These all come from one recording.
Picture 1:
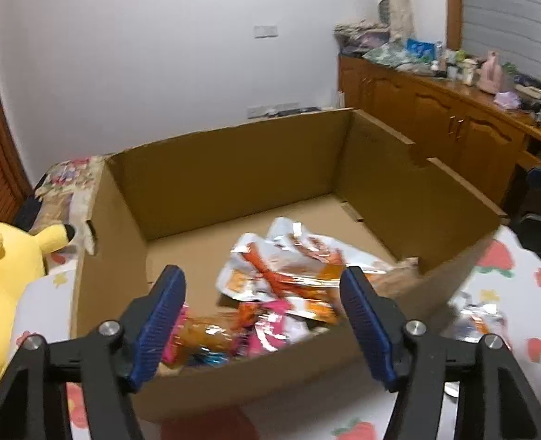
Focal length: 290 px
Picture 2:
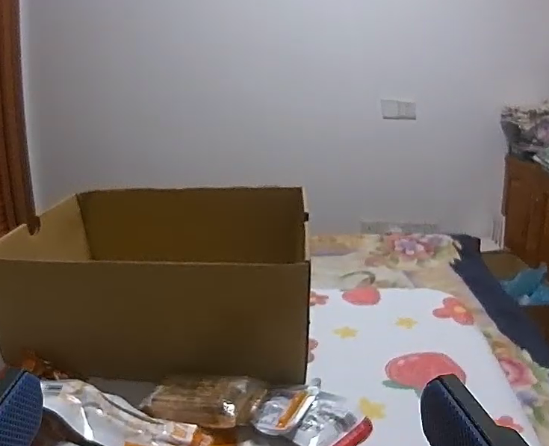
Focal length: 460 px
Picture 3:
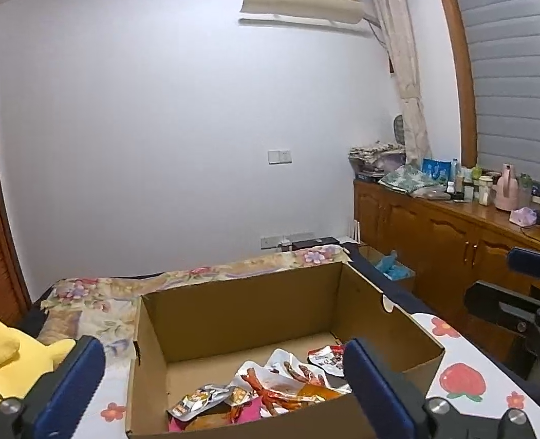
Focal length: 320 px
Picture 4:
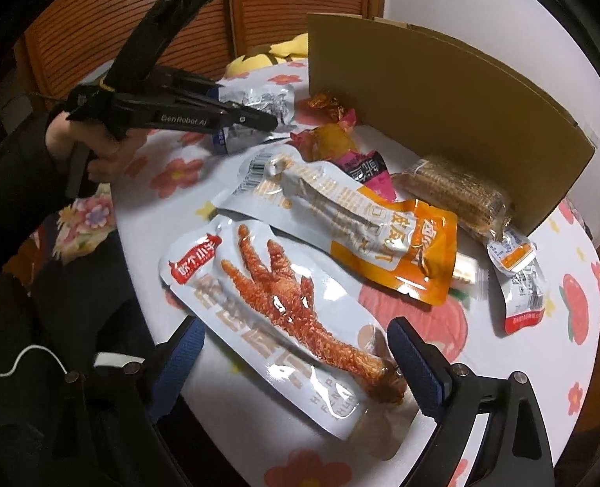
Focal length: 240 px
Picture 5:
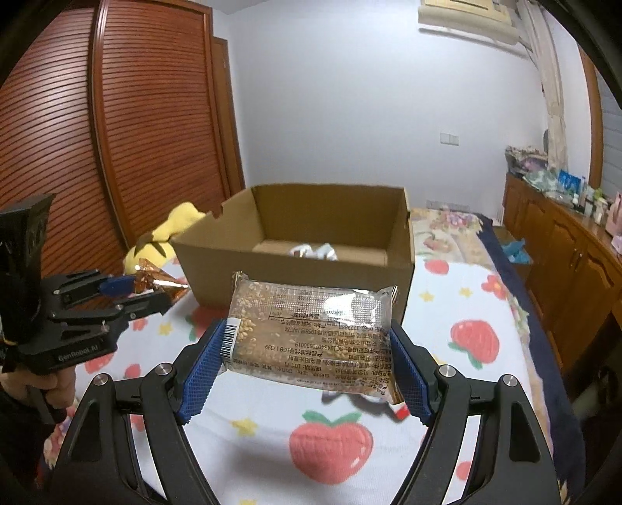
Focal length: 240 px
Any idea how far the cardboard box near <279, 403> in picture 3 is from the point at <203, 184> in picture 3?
181.1 cm
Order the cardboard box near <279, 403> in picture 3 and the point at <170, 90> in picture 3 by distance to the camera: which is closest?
The cardboard box near <279, 403> in picture 3
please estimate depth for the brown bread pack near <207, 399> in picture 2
30.8 cm
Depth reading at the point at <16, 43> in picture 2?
198.8 cm
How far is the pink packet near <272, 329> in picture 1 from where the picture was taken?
21.7 cm
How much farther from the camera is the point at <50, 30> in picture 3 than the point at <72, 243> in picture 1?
77.3 cm
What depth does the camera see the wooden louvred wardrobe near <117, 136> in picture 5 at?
59.8 cm
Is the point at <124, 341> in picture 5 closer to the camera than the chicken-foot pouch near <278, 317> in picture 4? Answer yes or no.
No
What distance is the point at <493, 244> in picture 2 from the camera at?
217.2 cm
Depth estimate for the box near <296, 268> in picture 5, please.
23.5 cm
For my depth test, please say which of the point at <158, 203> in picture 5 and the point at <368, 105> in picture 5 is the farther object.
The point at <368, 105> in picture 5
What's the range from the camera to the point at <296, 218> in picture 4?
15.2 cm
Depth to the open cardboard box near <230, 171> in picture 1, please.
31.9 cm
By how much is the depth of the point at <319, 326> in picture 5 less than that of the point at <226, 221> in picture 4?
5.9 cm
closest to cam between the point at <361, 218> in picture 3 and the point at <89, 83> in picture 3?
The point at <89, 83> in picture 3
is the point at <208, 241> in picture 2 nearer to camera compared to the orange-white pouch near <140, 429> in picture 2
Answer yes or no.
No
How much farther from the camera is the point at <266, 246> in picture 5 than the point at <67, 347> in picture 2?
11.6 cm
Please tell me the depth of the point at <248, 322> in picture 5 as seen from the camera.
10.4 cm
